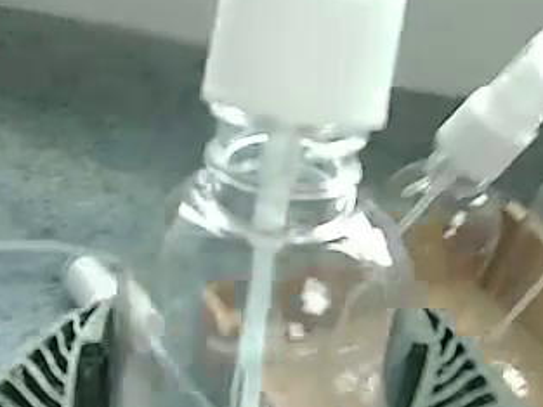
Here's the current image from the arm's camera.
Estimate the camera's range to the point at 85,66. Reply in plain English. Along the camera's viewing axis, the point at 85,66 is 44.4cm out.
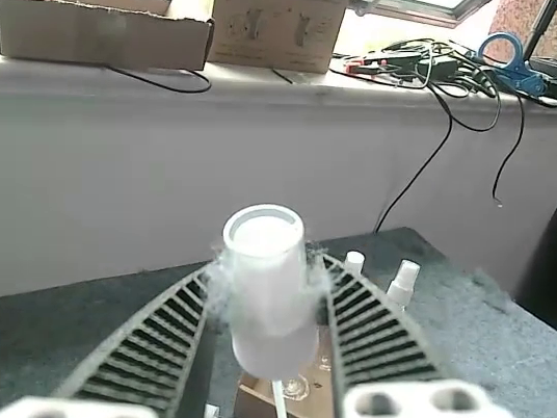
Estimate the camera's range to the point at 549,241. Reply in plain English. Along the camera's viewing axis, the point at 549,241 is 121.0cm out.
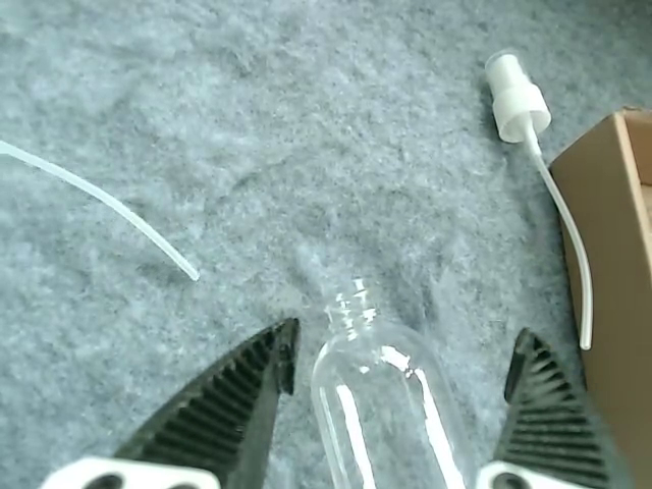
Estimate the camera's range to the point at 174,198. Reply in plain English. Along the camera's viewing axis, the point at 174,198 is 16.7cm out.
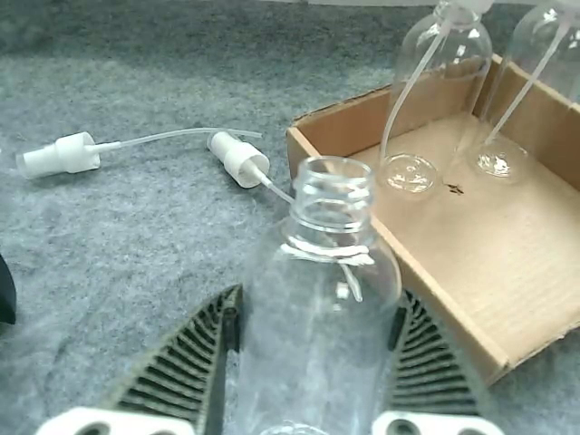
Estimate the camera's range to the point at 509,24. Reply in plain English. Along the camera's viewing axis, the point at 509,24 is 37.6cm out.
